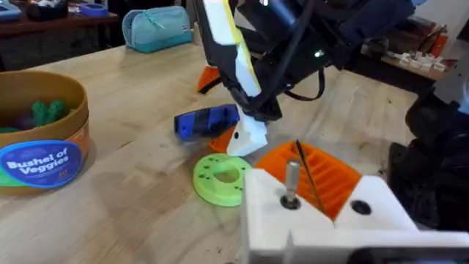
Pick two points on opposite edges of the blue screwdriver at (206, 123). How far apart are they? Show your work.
Real size ≈ 4.9 cm
Edges: (203, 108), (209, 136)
Size in pixels = √((209 − 203)² + (136 − 108)²) = 29 px
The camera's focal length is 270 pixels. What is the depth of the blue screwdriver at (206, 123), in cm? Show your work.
Depth = focal length × real size ÷ size in pixels = 270 × 4.9 ÷ 29 = 45.6 cm
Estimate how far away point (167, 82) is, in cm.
60.4
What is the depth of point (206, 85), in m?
0.473
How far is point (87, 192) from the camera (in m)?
0.331
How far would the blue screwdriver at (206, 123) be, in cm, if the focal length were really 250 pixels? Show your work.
Depth = focal length × real size ÷ size in pixels = 250 × 4.9 ÷ 29 = 42.2 cm
